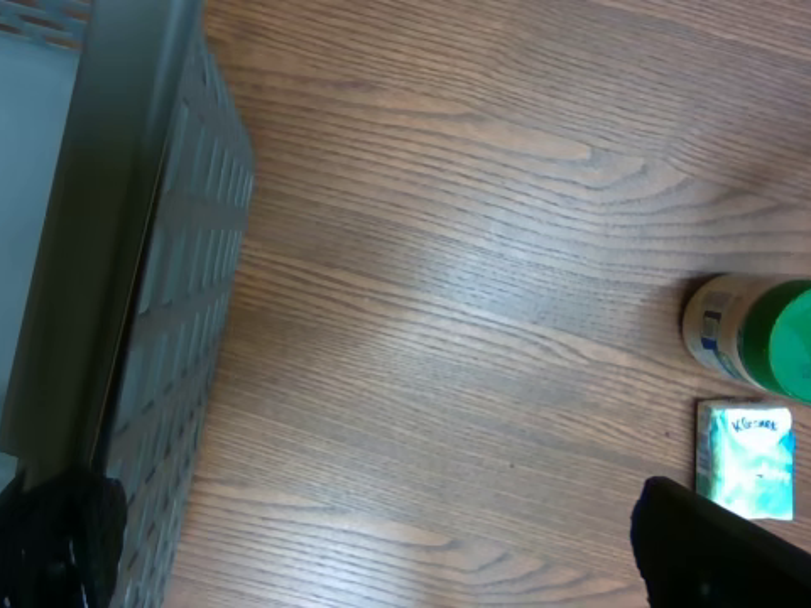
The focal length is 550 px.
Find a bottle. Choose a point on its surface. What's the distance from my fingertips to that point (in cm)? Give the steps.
Where the fingertips would meet: pixel (366, 499), depth ≈ 9.5 cm
Bottle: pixel (793, 335), depth ≈ 28.6 cm
Ahead = object depth - fingertip depth = 28.6 - 9.5 = 19.1 cm
Right of the fingertips ≈ 22.2 cm
Down from the fingertips ≈ -1.8 cm
Total distance = √(ahead² + right² + down²) = √(19.1² + 22.2² + (-1.8)²) = 29.3 cm
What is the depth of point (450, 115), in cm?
35.9
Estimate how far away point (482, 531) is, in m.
0.391
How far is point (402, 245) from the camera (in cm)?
36.9
